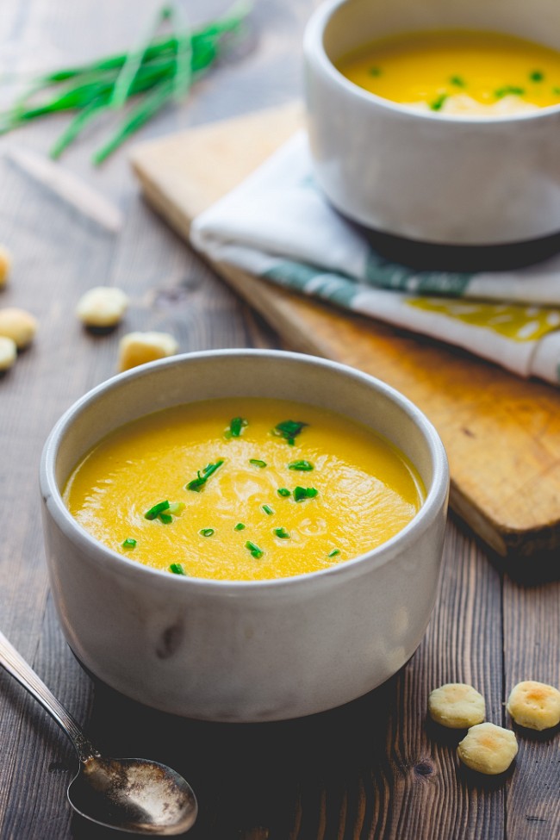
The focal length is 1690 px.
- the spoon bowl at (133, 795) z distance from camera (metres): 0.492
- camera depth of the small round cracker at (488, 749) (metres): 0.514
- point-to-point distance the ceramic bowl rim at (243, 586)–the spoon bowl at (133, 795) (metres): 0.077
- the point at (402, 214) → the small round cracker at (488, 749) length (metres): 0.260
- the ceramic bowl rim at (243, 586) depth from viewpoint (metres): 0.462
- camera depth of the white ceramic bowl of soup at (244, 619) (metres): 0.467
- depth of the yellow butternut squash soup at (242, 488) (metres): 0.528
